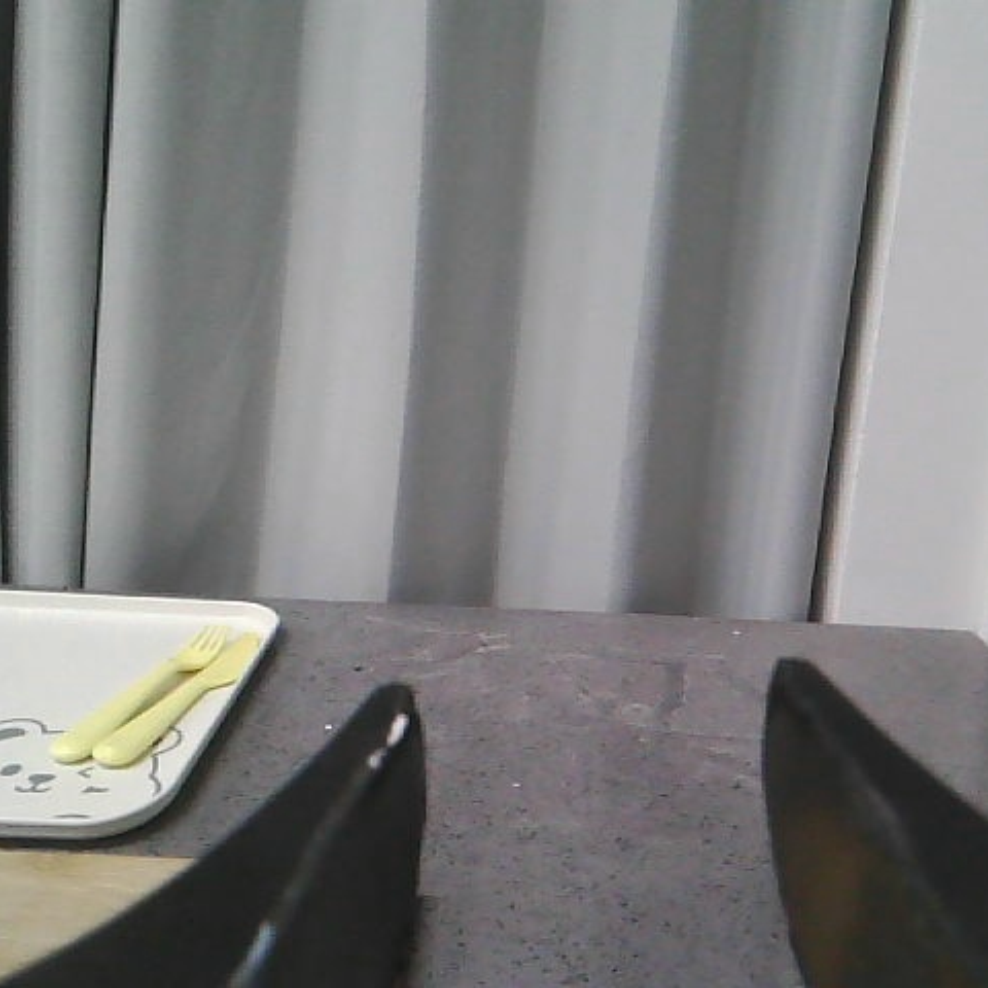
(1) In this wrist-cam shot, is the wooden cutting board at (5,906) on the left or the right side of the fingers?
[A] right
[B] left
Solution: B
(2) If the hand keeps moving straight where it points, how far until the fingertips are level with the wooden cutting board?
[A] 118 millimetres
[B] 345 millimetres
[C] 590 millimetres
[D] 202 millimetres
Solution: D
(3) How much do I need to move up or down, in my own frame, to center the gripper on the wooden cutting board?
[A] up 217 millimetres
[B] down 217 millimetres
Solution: B
